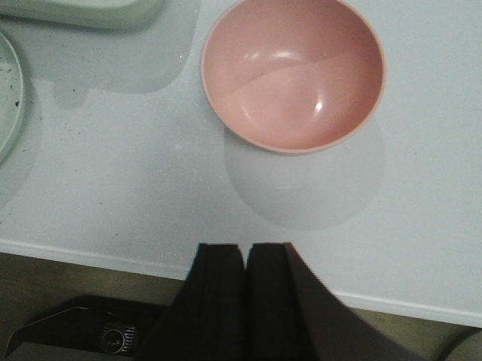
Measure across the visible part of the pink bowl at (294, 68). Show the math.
Real size ≈ 13.3 cm
Edge pixels: (202, 76), (384, 76)
Size in pixels = 384 - 202 = 182 px
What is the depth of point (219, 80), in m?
0.286
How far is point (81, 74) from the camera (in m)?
0.334
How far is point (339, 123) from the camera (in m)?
0.300
